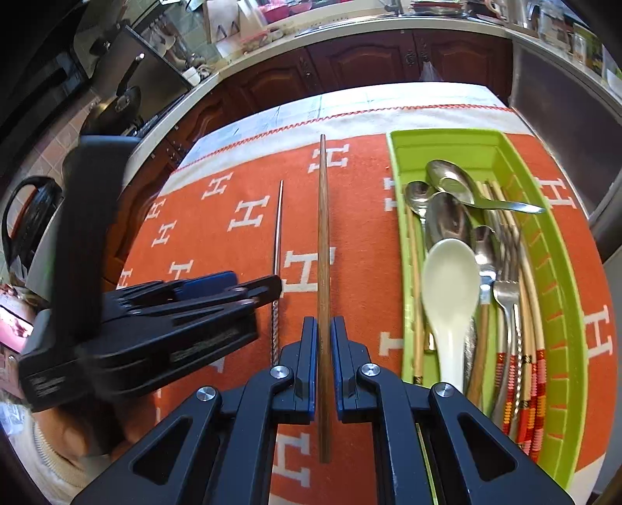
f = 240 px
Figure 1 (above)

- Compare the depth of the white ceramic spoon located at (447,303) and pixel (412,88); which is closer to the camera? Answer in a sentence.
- Of the white ceramic spoon located at (447,303) and pixel (412,88), the one in front from the camera's view is the white ceramic spoon located at (447,303).
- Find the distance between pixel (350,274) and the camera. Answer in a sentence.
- Measured from the camera, pixel (350,274) is 187 mm away.
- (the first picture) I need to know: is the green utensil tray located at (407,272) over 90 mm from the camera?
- Yes.
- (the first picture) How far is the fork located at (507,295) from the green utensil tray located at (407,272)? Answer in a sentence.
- The distance separating the fork located at (507,295) and the green utensil tray located at (407,272) is roughly 84 mm.
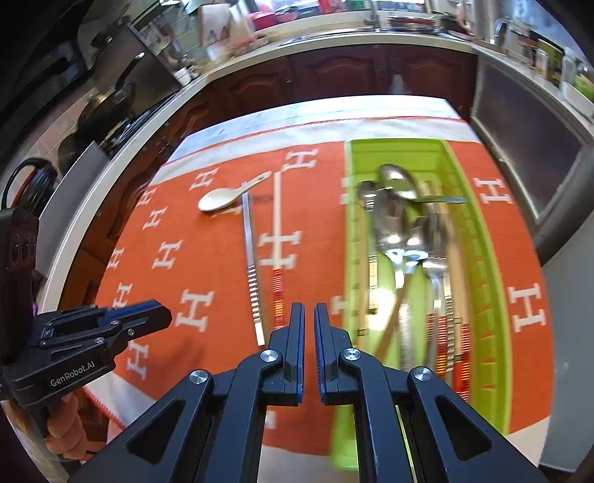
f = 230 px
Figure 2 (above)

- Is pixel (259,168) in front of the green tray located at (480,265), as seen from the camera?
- No.
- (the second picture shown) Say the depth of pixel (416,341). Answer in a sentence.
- The distance from the camera to pixel (416,341) is 158 mm.
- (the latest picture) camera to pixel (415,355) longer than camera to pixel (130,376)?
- No.
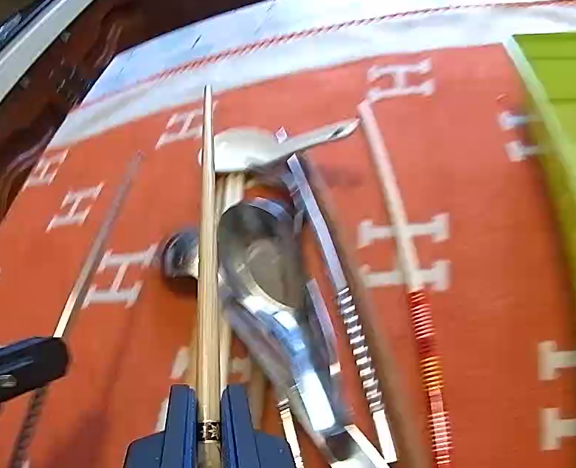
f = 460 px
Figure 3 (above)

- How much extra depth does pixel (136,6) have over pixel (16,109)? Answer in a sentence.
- The extra depth of pixel (136,6) over pixel (16,109) is 294 mm.
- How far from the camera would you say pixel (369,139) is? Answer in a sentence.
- From the viewpoint of this photo, pixel (369,139) is 273 mm away.
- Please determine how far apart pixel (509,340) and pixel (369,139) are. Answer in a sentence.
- The distance separating pixel (509,340) and pixel (369,139) is roughly 148 mm.
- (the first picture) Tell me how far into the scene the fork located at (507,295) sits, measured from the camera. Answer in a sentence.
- The camera sees the fork located at (507,295) at a depth of 127 mm.
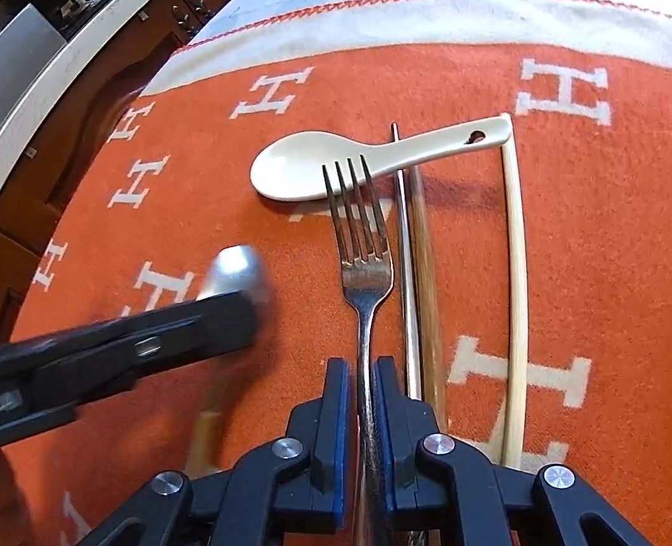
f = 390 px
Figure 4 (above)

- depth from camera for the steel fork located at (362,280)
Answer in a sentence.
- Looking through the camera, the steel fork located at (362,280) is about 145 mm away.
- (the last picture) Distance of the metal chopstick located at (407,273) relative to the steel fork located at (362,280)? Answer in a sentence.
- In the real scene, the steel fork located at (362,280) and the metal chopstick located at (407,273) are separated by 17 mm, point to point.
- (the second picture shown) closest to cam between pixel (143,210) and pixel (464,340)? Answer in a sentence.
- Weighing pixel (143,210) against pixel (464,340) for camera distance, the nearer is pixel (464,340).
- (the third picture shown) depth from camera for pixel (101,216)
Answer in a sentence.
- The camera sees pixel (101,216) at a depth of 327 mm.
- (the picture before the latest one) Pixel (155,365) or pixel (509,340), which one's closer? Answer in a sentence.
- When pixel (509,340) and pixel (155,365) are compared by distance to the camera, the closer is pixel (509,340).
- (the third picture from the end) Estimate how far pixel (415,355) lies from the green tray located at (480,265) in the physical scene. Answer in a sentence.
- From the green tray located at (480,265) to pixel (415,355) it is 91 mm.
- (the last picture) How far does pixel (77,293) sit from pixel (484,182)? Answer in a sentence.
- The estimated distance from pixel (77,293) to pixel (484,182) is 262 mm.
